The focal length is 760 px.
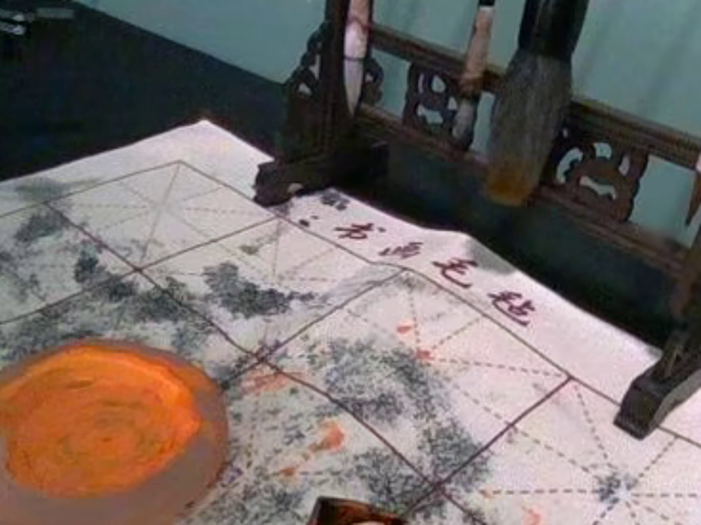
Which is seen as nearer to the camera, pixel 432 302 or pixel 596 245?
pixel 432 302

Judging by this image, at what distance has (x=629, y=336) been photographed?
14.38 inches

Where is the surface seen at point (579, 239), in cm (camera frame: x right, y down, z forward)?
(13.2, -1.3, 44.0)

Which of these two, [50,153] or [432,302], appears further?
[50,153]

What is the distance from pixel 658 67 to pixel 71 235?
342 millimetres

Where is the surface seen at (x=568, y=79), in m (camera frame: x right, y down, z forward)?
(0.092, -0.077, 0.326)

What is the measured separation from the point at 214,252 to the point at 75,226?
3.30 inches

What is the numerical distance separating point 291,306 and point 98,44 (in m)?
0.452

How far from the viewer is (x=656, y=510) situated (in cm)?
27.2

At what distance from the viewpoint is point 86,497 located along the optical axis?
242 mm

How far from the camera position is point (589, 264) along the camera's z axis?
1.373 feet

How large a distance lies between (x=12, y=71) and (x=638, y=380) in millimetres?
551

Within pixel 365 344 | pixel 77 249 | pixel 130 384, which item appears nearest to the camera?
pixel 130 384

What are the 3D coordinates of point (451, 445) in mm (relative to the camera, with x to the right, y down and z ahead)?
(40, 72, 293)

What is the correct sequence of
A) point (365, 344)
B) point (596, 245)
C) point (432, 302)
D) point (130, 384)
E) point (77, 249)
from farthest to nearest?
point (596, 245)
point (77, 249)
point (432, 302)
point (365, 344)
point (130, 384)

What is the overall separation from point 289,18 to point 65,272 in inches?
13.11

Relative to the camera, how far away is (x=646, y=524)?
0.266 metres

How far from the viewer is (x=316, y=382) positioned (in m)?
0.315

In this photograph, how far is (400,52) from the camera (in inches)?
16.05

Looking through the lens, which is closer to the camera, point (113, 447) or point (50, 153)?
point (113, 447)

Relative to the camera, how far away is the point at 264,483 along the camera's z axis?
10.51 inches

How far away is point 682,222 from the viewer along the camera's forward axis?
0.442m

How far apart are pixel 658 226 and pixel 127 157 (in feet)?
1.109
